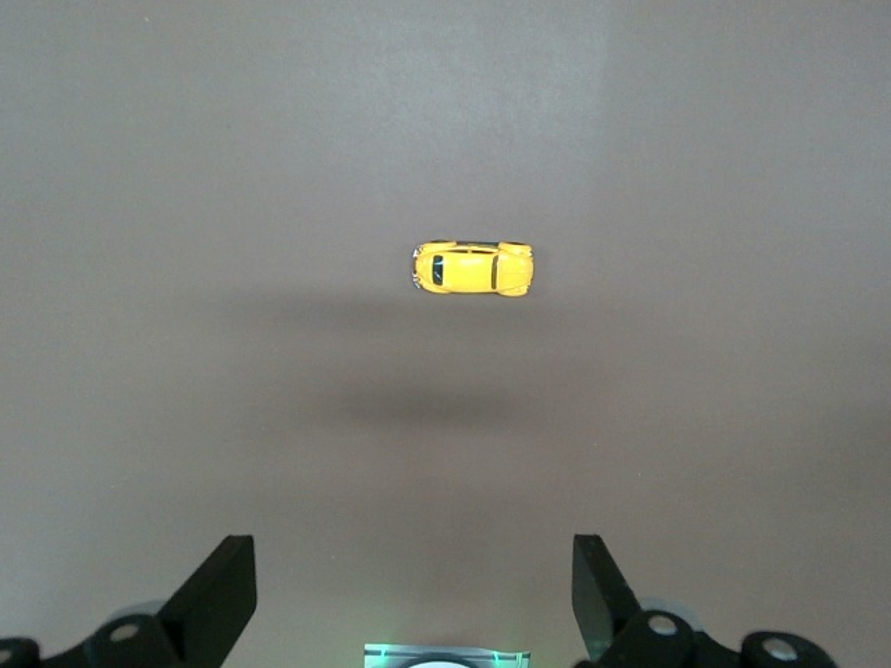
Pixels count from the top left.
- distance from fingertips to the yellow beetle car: 0.330 m
